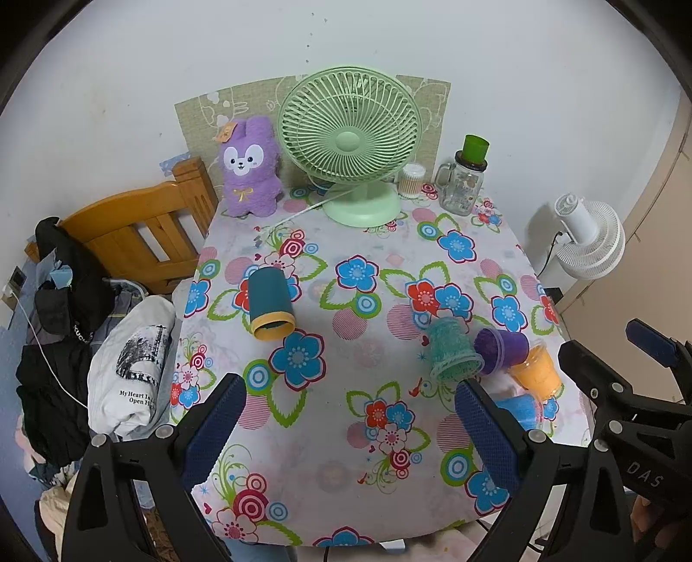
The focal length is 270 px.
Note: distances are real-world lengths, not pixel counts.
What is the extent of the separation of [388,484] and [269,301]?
0.308 meters

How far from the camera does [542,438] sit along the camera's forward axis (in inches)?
2.40

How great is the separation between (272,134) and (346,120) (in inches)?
9.50

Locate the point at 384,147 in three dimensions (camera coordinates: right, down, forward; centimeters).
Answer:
(5.3, -22.6, 34.2)

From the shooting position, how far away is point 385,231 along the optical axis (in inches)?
20.85

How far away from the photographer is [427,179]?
632mm

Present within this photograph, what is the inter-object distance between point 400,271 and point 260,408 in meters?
0.329

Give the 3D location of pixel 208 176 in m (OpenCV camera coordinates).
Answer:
(-0.344, -0.308, 0.535)

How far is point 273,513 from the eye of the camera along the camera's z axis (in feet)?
0.860

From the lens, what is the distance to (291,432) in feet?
1.076

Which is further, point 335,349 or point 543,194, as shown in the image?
point 543,194

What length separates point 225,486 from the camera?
27.8cm

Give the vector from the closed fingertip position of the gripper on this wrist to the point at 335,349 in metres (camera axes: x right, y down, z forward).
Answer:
(-0.019, 0.037, 0.265)

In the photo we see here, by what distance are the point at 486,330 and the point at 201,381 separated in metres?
0.444

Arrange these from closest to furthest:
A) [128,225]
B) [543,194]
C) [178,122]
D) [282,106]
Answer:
1. [282,106]
2. [178,122]
3. [128,225]
4. [543,194]

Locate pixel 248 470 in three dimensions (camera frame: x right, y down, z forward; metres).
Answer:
(-0.138, 0.234, 0.294)

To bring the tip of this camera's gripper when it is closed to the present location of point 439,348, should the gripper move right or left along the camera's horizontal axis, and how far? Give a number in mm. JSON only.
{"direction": "right", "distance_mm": 124}

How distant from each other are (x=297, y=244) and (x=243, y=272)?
0.392 feet

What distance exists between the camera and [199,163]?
1.565 ft

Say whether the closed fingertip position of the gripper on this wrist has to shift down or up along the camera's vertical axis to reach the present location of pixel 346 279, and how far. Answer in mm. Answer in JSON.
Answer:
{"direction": "up", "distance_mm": 74}

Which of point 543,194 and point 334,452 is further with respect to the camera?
point 543,194

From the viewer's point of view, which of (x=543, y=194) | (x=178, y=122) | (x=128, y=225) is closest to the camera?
(x=178, y=122)

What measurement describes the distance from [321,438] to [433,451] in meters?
0.156

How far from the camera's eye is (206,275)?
0.472m

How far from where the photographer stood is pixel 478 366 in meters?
0.337

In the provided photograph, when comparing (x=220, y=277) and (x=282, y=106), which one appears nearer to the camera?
(x=282, y=106)

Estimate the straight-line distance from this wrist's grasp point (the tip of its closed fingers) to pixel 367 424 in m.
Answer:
0.246
